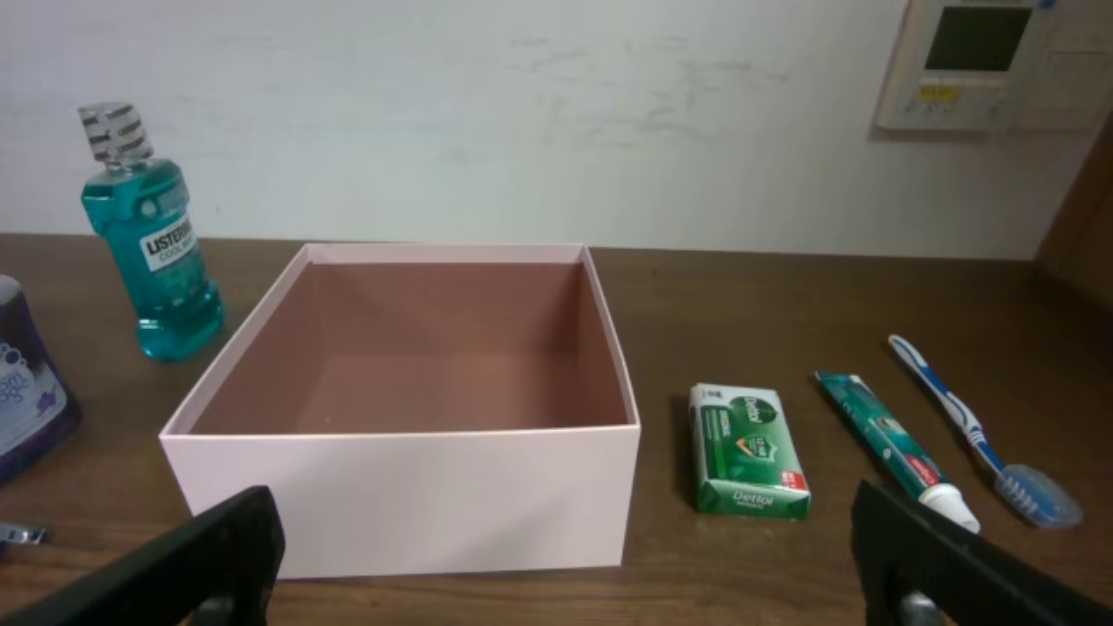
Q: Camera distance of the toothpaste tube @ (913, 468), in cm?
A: 31.7 centimetres
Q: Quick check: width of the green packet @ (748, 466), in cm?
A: 5.5 centimetres
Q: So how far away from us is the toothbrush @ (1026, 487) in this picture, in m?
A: 0.314 metres
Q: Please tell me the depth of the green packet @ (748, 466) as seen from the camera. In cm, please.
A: 30.4 centimetres
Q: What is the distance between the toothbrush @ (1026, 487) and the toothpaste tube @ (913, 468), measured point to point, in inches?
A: 2.5 inches
